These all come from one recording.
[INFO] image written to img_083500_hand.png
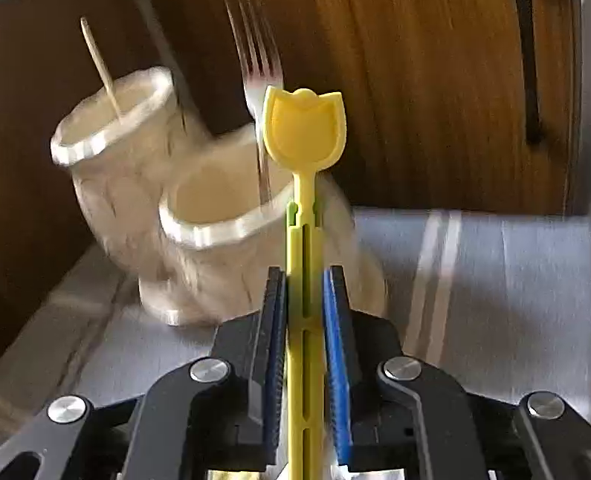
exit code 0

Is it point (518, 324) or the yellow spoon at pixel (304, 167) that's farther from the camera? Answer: My answer is point (518, 324).
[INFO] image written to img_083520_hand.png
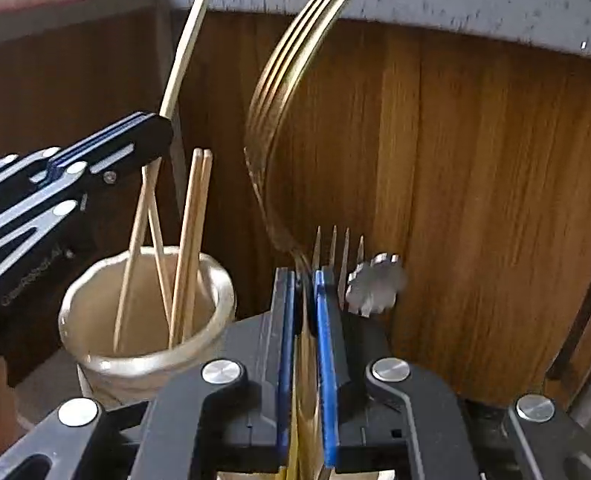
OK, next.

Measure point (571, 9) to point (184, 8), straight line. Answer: Roughly 12.6 inches in a straight line.
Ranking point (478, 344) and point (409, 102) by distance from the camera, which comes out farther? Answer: I think point (478, 344).
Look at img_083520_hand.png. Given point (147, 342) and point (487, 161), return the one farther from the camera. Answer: It's point (487, 161).
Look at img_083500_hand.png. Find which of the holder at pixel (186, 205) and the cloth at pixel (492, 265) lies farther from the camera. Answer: The more distant is the cloth.
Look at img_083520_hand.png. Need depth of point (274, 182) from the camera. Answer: About 17.3 inches.
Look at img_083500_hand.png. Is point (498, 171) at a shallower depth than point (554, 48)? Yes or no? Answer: no
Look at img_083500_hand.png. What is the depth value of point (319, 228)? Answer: About 5.0 inches from the camera.
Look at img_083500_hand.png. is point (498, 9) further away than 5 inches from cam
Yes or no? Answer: yes
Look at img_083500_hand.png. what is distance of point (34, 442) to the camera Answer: The camera is 2.4 inches from point (34, 442).
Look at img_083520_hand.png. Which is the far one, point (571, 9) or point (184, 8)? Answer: The farther one is point (184, 8).
